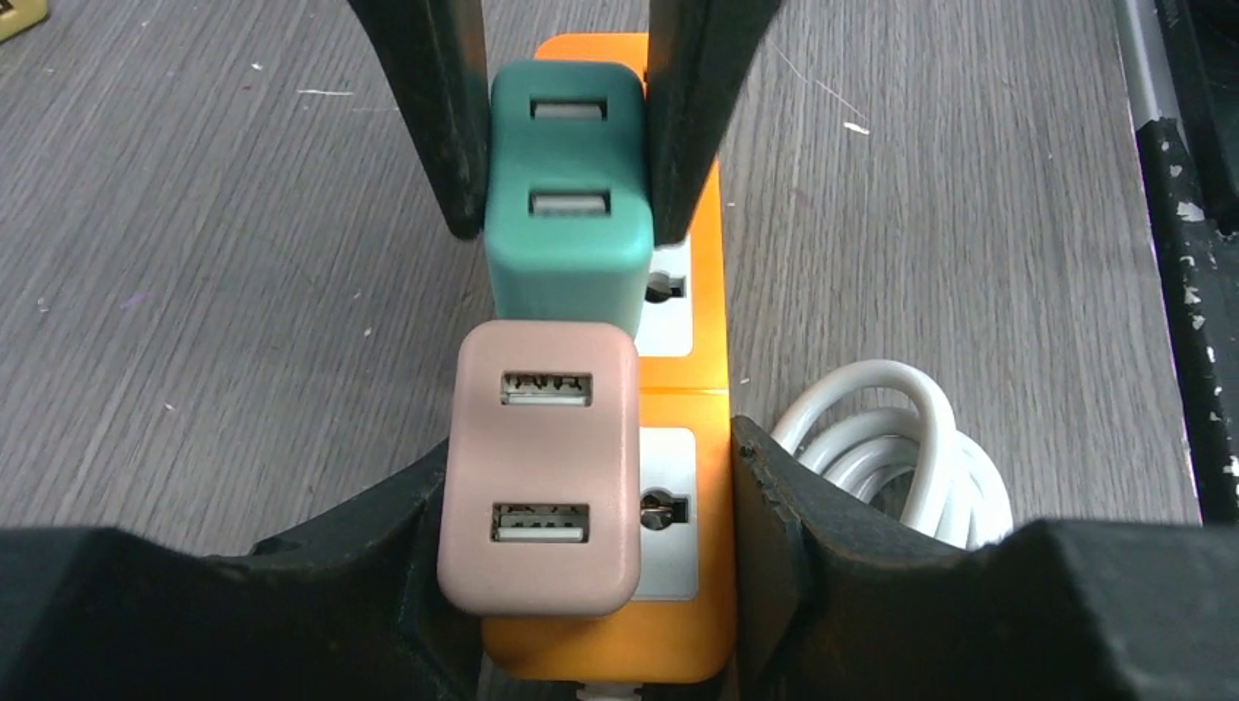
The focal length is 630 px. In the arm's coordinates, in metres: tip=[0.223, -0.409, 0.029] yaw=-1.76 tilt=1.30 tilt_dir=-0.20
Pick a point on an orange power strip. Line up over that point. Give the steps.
Orange power strip: at (664, 641)
Where the gripper would land: (608, 430)
Offset right in the image ≈ 0.010 m
Offset up in the image ≈ -0.045 m
Image right, in the arm's axes = (cos(yaw), sin(yaw)) = (cos(-1.76), sin(-1.76)) = (-0.188, -0.982)
Image up, in the arm's axes = (-sin(yaw), cos(yaw)) = (0.982, -0.188)
Move = offset right · image right + offset up · image up = 0.010 · (-0.188, -0.982) + (-0.045) · (0.982, -0.188) = (-0.046, -0.001) m
Target = tip + move = (0.223, -0.409) + (-0.046, -0.001) = (0.177, -0.410) m
Distance to move = √((-0.046)² + (-0.001)²) = 0.046 m
Lined up already (within 0.02 m)? 0.046 ≥ 0.02, so no
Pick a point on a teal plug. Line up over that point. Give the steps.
Teal plug: at (570, 218)
Where the gripper would land: (608, 430)
Offset right in the image ≈ -0.006 m
Offset up in the image ≈ 0.012 m
Image right, in the arm's axes = (cos(yaw), sin(yaw)) = (cos(-1.76), sin(-1.76)) = (-0.188, -0.982)
Image up, in the arm's axes = (-sin(yaw), cos(yaw)) = (0.982, -0.188)
Move = offset right · image right + offset up · image up = -0.006 · (-0.188, -0.982) + 0.012 · (0.982, -0.188) = (0.013, 0.004) m
Target = tip + move = (0.223, -0.409) + (0.013, 0.004) = (0.236, -0.405) m
Distance to move = √(0.013² + 0.004²) = 0.014 m
Lined up already (within 0.02 m)? 0.014 < 0.02, so yes
